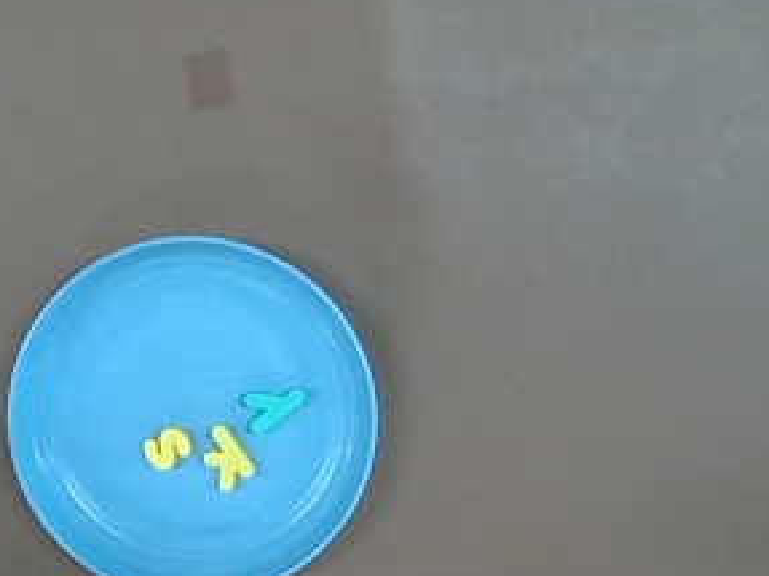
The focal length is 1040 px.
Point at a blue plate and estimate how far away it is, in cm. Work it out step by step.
Pixel: (194, 421)
Edge pixels: (9, 417), (376, 417)
Apparent size = 376 - 9 = 367 px
Physical size ≈ 19.7 cm
Depth = focal length * physical size / apparent size = 1040 * 19.7 / 367 = 55.8 cm
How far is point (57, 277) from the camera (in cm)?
57.1
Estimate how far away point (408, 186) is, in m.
0.57
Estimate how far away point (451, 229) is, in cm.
56.8
